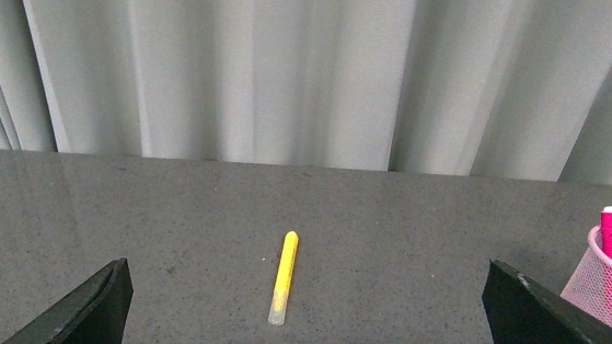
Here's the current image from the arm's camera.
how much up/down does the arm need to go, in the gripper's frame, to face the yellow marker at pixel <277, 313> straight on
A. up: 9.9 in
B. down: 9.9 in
B.
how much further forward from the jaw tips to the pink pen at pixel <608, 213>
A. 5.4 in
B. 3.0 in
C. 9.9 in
C.
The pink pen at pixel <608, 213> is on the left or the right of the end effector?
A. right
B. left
A.
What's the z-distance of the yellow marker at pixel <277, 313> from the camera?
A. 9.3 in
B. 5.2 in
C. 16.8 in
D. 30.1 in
C.
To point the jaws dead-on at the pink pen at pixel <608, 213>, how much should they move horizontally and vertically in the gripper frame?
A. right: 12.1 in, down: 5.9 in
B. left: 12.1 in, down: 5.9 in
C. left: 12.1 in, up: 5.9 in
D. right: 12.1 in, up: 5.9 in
A.
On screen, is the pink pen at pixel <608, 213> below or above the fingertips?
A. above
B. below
A.
